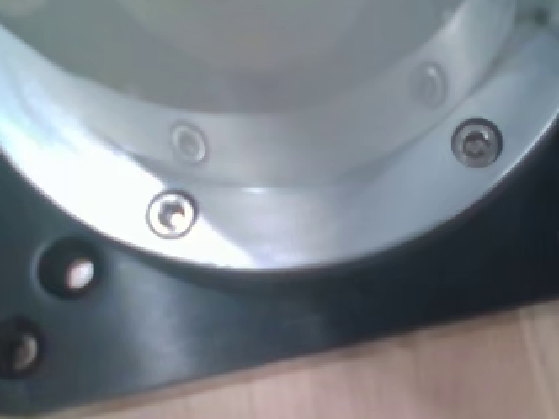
How far does the point at (374, 283) lie from the point of view of this shot? Give it in mm. Digits only.
Answer:
184
How far does the point at (100, 0) lie from the point of view of this shot? Give it in mm. Digits only.
Answer:
121
How far does the point at (543, 61) lie from the point of view of this shot? Give it in mm. Digits only.
Answer:
177
How far does the point at (295, 88) lie from the point of view of this shot? Give it in mm. Digits only.
Answer:
150
How far does the point at (551, 83) lie from the point of view of this shot? Give it in mm. Digits only.
Answer:
176
How far does the point at (396, 86) lie from the point of view of this shot? Give it in mm. Digits only.
Answer:
164
From the camera, how far is the point at (98, 397)? Give it in mm. Digits only.
Answer:
186
